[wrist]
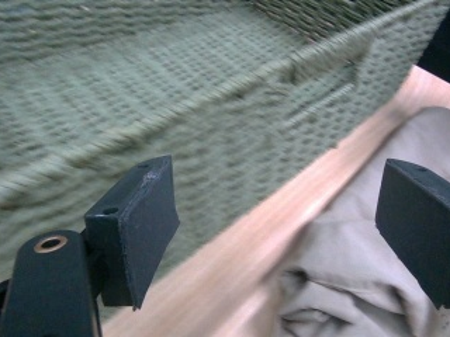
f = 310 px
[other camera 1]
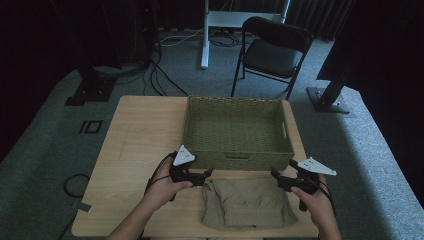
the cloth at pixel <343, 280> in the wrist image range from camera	0.159 meters.
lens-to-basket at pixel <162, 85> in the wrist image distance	0.314 meters.
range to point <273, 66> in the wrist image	0.143 meters.
